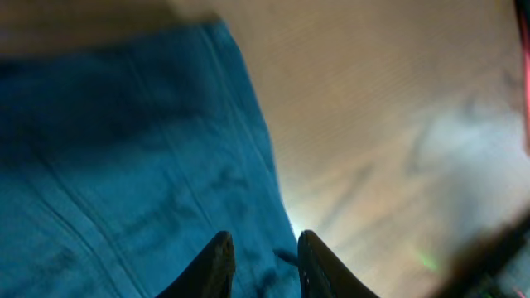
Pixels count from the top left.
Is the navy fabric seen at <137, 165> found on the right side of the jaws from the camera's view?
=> No
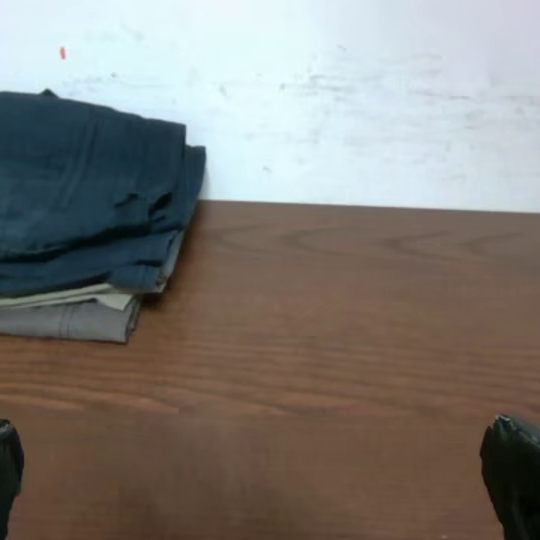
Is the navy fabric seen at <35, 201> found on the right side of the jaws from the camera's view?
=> No
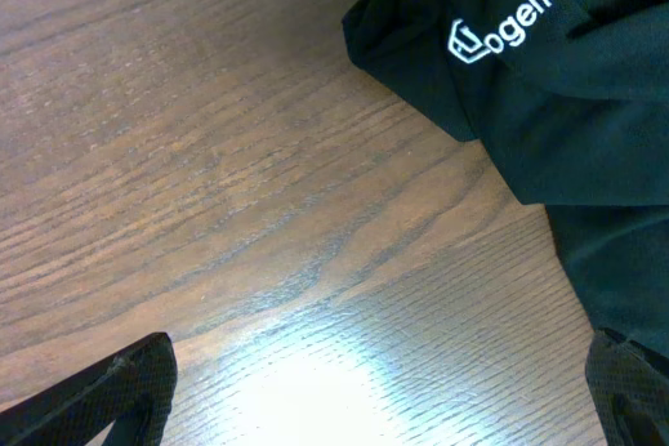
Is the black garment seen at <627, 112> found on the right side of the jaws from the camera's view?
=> Yes
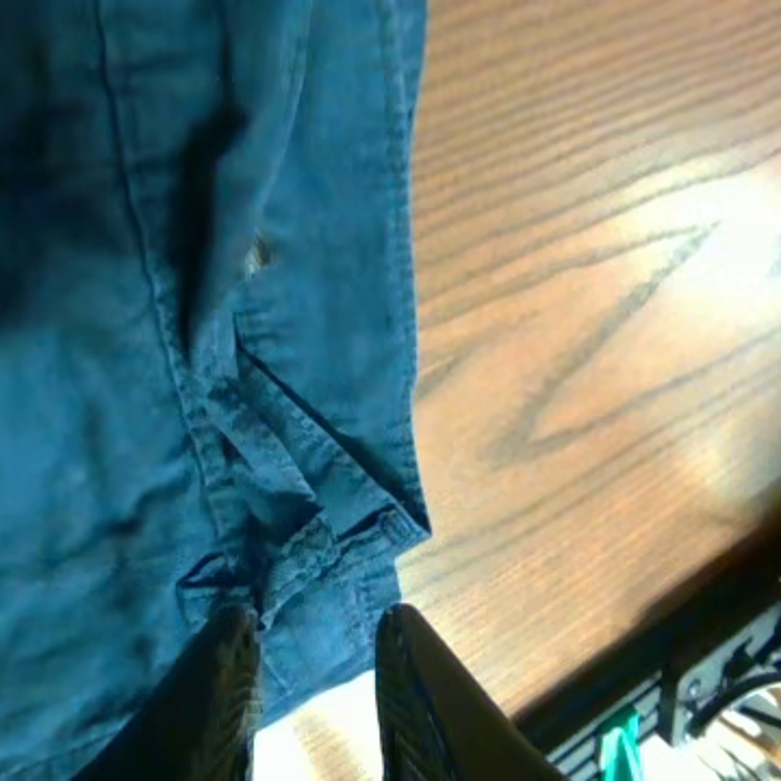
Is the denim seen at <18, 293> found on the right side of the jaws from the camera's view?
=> No
